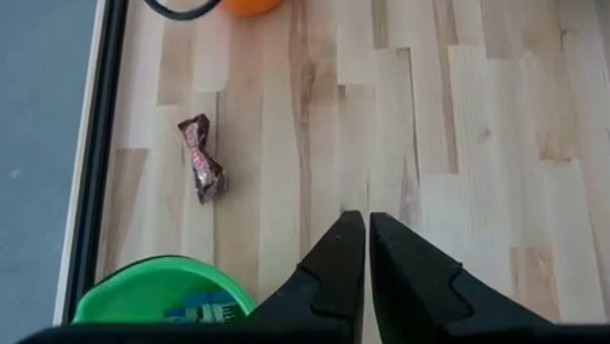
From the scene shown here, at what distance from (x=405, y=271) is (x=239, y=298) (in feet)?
0.934

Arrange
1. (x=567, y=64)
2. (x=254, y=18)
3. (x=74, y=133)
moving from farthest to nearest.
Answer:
(x=74, y=133)
(x=254, y=18)
(x=567, y=64)

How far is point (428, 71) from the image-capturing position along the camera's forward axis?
0.502m

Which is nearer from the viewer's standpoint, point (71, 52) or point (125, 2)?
point (125, 2)

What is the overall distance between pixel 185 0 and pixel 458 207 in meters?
0.421

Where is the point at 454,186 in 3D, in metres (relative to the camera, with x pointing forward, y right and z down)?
(0.469, 0.162, 0.016)

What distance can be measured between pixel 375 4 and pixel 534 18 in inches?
7.45

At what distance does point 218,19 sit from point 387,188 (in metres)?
0.298

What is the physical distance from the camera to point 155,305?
0.422 m

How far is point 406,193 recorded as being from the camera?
0.475 metres

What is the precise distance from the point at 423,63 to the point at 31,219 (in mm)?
1385

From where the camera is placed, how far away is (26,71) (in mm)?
1558

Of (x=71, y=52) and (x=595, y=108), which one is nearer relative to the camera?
(x=595, y=108)

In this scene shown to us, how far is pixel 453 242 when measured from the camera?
0.458m

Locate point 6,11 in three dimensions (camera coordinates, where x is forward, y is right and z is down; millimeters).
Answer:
(1633, -1095, -590)

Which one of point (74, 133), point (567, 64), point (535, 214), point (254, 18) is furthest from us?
point (74, 133)

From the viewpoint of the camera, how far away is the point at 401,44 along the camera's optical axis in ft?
1.683

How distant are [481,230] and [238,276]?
0.263 m

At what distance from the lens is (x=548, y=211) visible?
0.451 metres

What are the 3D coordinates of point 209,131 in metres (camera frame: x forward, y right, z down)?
(0.520, -0.110, -0.048)

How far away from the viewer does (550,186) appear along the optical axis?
456 mm

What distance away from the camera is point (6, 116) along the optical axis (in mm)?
1529

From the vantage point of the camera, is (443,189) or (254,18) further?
(254,18)
